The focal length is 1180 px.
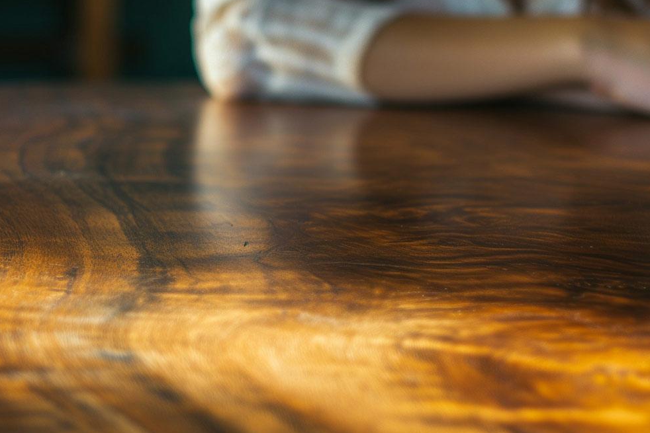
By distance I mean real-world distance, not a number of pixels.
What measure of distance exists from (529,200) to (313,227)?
128mm

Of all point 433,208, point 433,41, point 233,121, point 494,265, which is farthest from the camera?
point 433,41

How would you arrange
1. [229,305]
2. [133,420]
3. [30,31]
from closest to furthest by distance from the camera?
[133,420] → [229,305] → [30,31]

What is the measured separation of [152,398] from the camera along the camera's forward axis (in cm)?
27

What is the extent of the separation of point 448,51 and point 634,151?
0.76ft

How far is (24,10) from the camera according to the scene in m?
2.10

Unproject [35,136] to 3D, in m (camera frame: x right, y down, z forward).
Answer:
(-0.17, -0.05, 0.67)

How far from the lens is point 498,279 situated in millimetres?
402

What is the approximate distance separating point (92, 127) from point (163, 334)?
1.34ft

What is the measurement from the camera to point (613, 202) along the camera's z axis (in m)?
0.55

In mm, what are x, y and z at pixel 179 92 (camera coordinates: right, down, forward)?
(-117, -100, 937)

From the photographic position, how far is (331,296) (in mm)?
366

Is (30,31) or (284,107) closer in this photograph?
(284,107)

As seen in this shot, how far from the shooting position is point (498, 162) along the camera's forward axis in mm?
652

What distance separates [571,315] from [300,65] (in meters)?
0.62

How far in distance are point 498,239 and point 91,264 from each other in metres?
0.16

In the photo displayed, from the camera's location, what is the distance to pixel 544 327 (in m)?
0.35

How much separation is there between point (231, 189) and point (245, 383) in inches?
10.2

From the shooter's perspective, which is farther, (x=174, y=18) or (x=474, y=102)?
(x=174, y=18)

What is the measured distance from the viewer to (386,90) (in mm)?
920

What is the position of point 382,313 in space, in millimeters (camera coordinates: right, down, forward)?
(17, 29, 353)

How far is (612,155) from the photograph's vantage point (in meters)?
0.70

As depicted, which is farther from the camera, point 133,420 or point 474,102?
point 474,102
